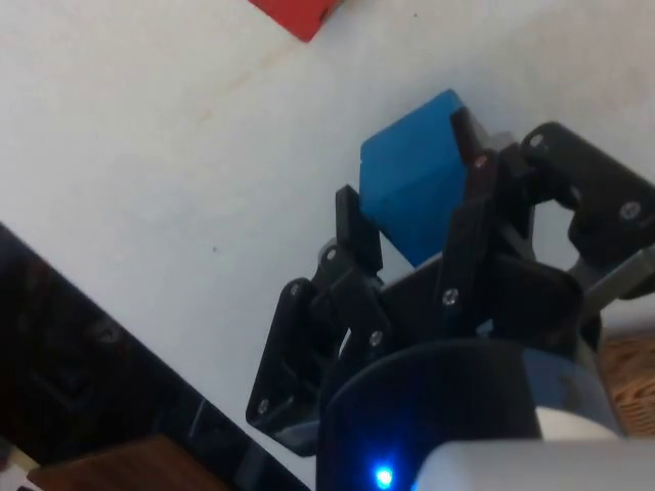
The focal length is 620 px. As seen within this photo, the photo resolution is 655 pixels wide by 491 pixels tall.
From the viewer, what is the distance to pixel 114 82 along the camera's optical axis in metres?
0.401

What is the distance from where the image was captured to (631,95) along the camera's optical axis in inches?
12.20

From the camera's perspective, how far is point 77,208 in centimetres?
49.2

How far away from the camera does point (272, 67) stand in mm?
359

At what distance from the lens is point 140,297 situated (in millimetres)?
544

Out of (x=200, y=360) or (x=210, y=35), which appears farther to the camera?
(x=200, y=360)

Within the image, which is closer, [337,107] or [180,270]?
[337,107]

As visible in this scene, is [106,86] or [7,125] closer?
[106,86]

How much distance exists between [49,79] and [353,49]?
0.698 feet

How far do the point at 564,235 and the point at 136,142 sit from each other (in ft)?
0.936

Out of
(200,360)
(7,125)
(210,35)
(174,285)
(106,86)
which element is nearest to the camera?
(210,35)

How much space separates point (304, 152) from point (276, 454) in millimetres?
379

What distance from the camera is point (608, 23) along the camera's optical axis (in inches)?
11.48

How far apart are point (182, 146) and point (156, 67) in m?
0.055

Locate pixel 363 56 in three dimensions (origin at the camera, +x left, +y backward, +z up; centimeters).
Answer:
(-1.9, -33.8, 10.8)

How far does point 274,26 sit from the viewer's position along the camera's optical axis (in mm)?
342

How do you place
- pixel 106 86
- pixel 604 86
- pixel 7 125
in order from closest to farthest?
1. pixel 604 86
2. pixel 106 86
3. pixel 7 125

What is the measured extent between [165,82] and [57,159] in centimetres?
12.8

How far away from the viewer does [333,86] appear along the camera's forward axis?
0.355 meters

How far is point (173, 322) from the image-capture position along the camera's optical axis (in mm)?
554

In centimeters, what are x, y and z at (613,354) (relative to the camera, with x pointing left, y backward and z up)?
(-18.6, -41.1, -6.4)

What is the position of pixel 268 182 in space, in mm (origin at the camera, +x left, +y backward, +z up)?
(41, -416, 50)

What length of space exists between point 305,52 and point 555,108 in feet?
0.451
